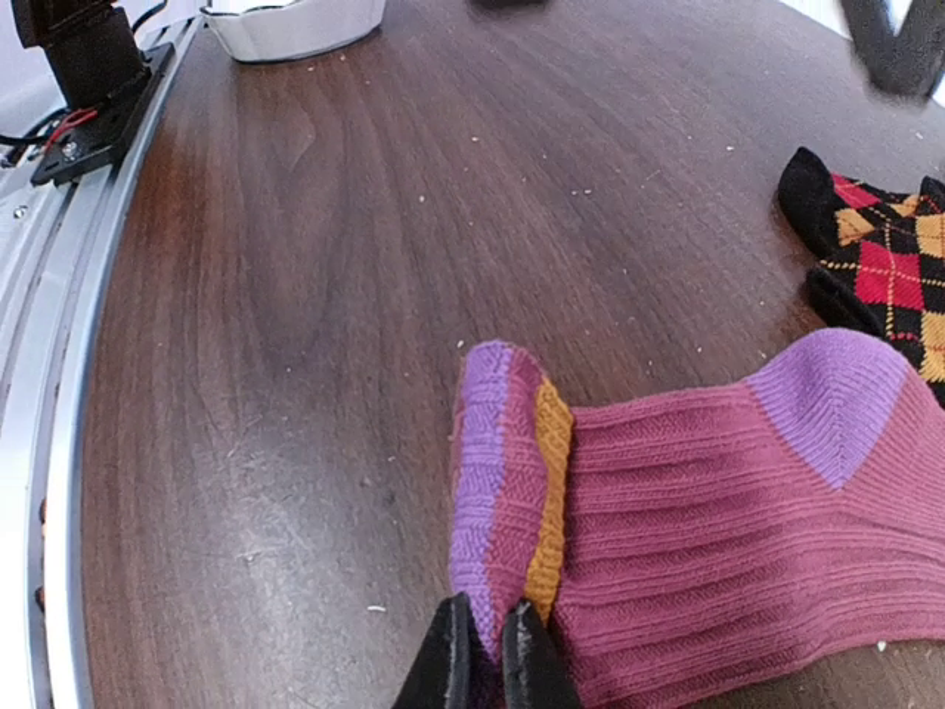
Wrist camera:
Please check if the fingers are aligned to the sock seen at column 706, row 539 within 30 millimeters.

No

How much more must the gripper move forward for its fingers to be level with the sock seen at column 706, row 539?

About 1.7 centimeters, forward only.

